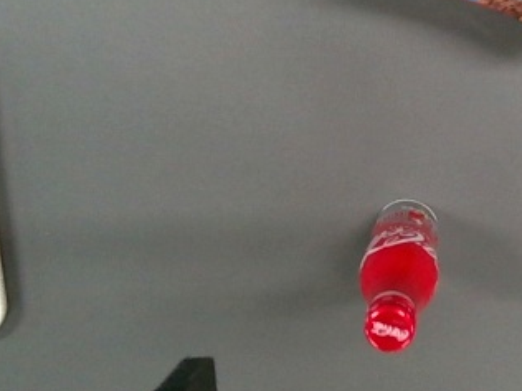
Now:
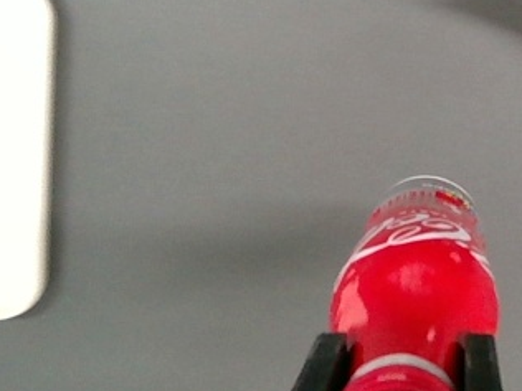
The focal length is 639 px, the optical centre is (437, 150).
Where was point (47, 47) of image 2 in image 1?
out of view
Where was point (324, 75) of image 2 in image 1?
[233, 82]
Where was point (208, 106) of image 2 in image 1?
[130, 125]
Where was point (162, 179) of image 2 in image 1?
[99, 197]
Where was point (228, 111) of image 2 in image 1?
[149, 127]
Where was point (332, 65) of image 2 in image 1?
[239, 72]
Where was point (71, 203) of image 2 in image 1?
[20, 230]
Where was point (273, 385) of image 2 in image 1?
[230, 375]
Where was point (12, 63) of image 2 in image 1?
out of view
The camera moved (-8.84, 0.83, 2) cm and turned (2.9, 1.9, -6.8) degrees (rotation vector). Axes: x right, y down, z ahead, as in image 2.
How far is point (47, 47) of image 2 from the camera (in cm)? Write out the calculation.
In image 1: out of view, so can't triangulate
Depth by eye ≈ 47.3 cm
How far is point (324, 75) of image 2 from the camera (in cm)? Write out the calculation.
In image 1: (233, 82)
Lens distortion: small
Corrected for the turn = (233, 82) rotated by (-2.9, -1.9, 6.8) degrees = (218, 89)
Shift in x = 218 − 324 = -106 px
Pixels from centre = 218 − 437 = -219 px
Depth = (focal length × move right − pixels from centre × move ahead) / shift = (639 × (-8.84) − (-219) × 2) / (-106) = (-5648.76 − (-438)) / (-106) = -5210.76 / (-106) = 49.2 cm
